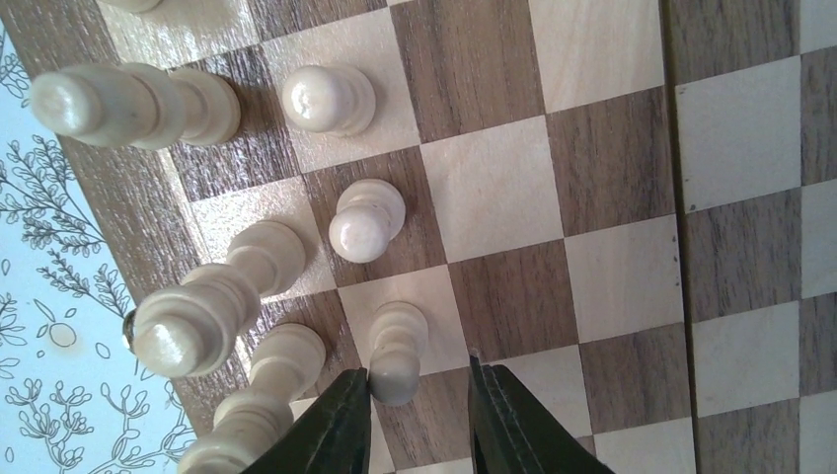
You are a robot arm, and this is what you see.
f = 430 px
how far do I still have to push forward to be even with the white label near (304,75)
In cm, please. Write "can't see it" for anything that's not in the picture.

can't see it

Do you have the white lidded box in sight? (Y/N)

N

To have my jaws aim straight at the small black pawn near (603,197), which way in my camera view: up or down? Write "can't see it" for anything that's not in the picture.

can't see it

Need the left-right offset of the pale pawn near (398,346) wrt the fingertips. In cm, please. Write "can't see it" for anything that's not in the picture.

Around 0.7 cm to the left.

